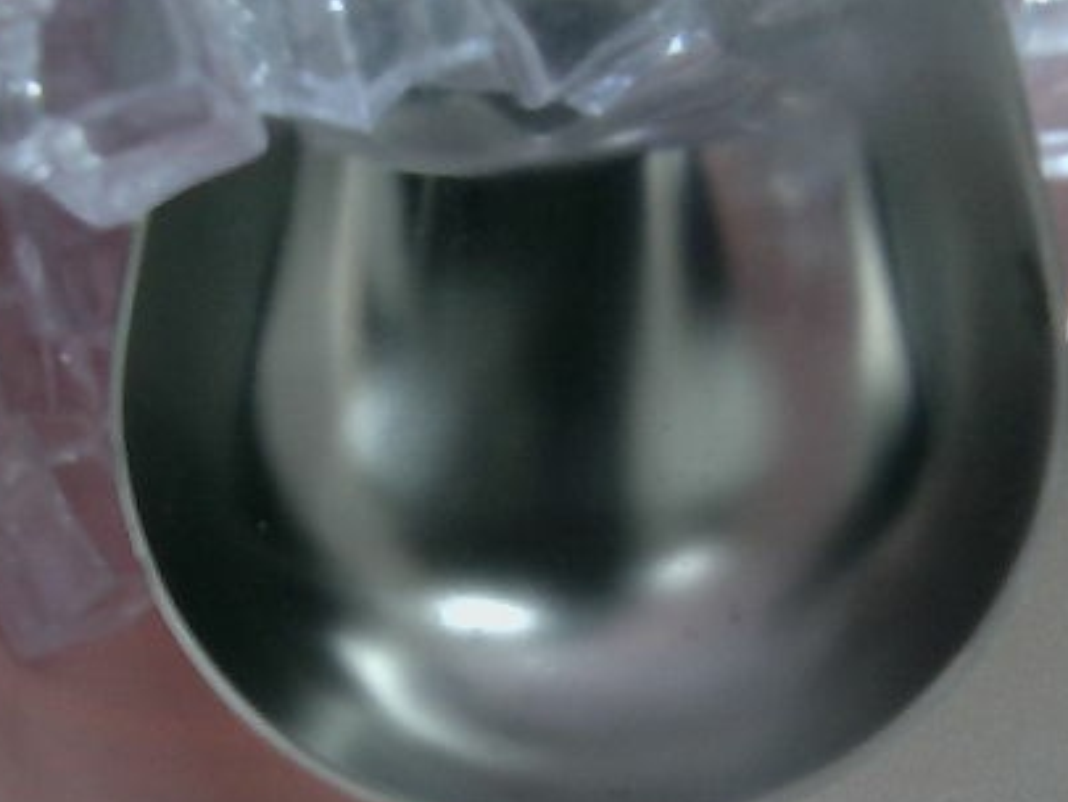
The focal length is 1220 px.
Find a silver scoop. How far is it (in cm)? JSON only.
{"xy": [568, 497], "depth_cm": 13.9}
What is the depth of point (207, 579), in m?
0.129
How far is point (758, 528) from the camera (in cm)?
13.4
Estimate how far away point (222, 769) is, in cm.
19.6
